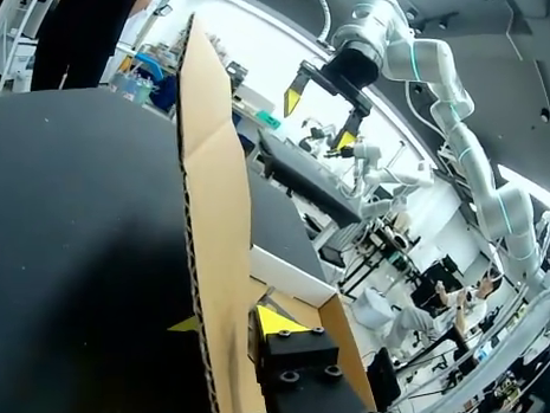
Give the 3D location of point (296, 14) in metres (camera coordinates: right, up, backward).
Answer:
(0.530, 3.490, -3.575)

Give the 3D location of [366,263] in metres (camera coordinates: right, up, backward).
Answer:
(0.860, -0.514, -2.182)

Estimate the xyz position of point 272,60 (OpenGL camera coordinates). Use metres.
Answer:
(0.040, 2.750, -4.163)

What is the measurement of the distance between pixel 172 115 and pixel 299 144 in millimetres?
2226

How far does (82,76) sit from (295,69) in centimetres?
426.2

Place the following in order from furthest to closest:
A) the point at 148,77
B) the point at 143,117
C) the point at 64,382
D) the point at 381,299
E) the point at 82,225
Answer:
the point at 148,77
the point at 381,299
the point at 143,117
the point at 82,225
the point at 64,382

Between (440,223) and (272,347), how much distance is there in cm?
696.7

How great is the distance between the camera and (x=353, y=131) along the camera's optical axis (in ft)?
1.170

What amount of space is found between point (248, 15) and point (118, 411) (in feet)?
17.167

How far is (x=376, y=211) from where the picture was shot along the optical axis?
191.0 centimetres

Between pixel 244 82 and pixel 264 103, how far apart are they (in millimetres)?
569

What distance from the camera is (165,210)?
0.290 m

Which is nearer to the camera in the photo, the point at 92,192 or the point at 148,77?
the point at 92,192

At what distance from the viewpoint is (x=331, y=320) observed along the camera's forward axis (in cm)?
28.9

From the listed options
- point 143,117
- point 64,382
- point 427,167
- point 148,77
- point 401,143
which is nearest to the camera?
point 64,382

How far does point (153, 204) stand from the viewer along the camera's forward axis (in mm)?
283

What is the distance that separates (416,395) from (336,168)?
158.10 inches

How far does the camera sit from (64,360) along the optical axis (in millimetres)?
86

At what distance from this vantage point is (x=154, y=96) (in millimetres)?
3786

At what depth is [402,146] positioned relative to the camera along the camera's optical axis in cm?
192.7

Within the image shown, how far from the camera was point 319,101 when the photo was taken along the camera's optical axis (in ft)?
14.853

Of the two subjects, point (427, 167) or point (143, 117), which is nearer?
point (143, 117)

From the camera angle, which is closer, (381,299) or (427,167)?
(427,167)
